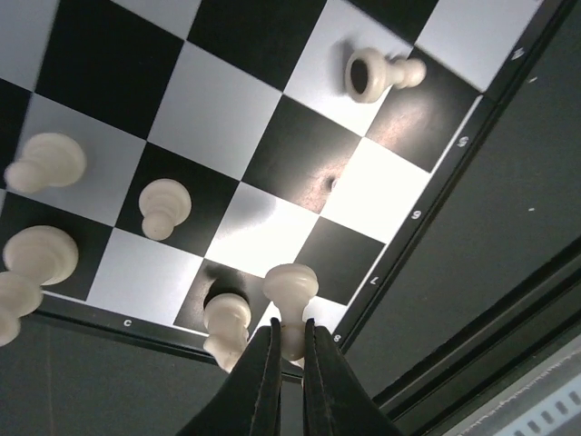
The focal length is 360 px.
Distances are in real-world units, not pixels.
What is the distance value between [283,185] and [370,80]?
0.143 ft

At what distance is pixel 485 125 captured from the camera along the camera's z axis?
0.130 meters

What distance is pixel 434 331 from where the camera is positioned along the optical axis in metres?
0.188

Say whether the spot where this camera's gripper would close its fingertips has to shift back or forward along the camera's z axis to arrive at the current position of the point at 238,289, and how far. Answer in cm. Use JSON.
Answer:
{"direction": "forward", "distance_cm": 4.0}

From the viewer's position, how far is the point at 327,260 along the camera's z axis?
13.9 cm

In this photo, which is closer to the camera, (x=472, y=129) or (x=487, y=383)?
(x=472, y=129)

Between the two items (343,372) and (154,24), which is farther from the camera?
(154,24)

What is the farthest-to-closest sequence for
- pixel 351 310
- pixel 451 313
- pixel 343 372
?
pixel 451 313, pixel 351 310, pixel 343 372

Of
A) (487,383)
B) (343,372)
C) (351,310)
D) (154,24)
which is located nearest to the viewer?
(343,372)

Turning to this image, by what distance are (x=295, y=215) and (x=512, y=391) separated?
0.198m

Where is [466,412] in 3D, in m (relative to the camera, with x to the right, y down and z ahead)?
(0.110, 0.121, 0.221)

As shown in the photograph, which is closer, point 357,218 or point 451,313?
point 357,218

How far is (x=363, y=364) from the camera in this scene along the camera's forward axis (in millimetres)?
187

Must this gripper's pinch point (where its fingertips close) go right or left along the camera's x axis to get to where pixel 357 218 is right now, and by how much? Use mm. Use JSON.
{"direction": "right", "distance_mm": 24}

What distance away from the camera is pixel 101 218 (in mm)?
115

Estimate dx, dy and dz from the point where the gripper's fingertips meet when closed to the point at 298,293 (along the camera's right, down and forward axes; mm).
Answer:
(1, -13, 3)

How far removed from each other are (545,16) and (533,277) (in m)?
0.128

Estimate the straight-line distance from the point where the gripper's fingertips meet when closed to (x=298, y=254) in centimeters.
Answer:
4.4

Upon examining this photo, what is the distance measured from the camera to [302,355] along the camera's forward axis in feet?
0.290

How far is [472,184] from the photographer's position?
156mm

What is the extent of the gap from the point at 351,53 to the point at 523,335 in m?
0.189

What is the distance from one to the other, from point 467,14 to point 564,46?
0.058 meters

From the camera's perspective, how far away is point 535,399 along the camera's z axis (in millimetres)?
228

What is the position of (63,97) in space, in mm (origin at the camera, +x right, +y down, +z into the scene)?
(-65, -35, 99)

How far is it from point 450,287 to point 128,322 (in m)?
0.148

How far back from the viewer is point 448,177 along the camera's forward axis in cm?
13.6

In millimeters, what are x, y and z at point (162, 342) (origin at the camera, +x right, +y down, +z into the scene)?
(-51, 48, 139)
